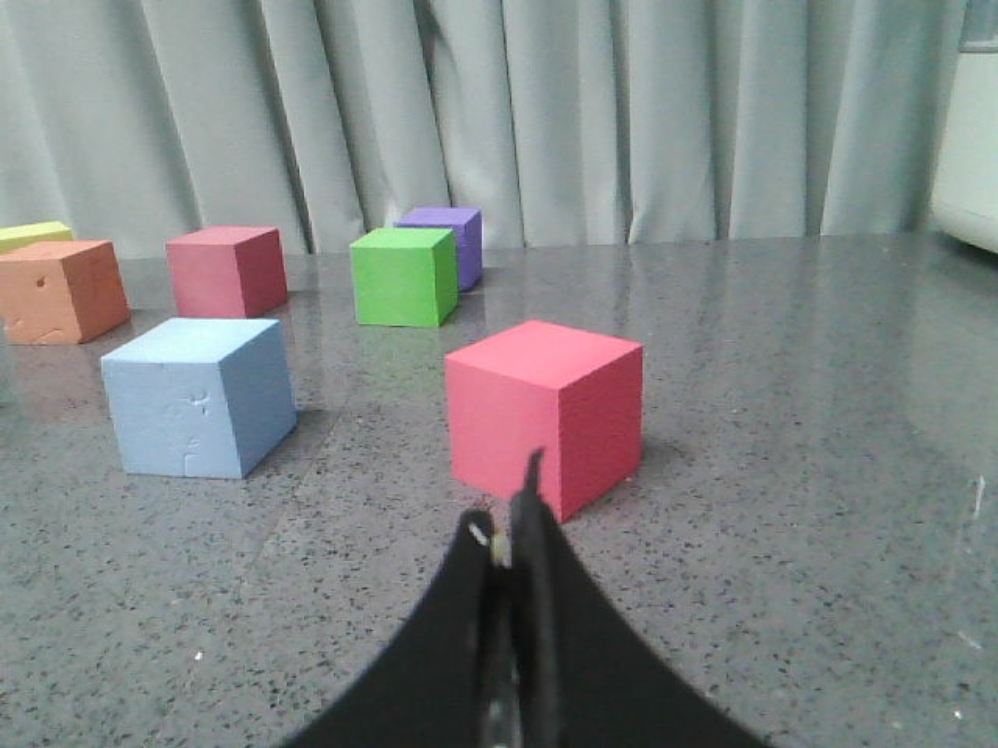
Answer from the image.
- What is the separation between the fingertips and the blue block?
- 26.6 cm
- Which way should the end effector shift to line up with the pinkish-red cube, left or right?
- right
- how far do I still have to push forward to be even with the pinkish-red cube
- 16.7 cm
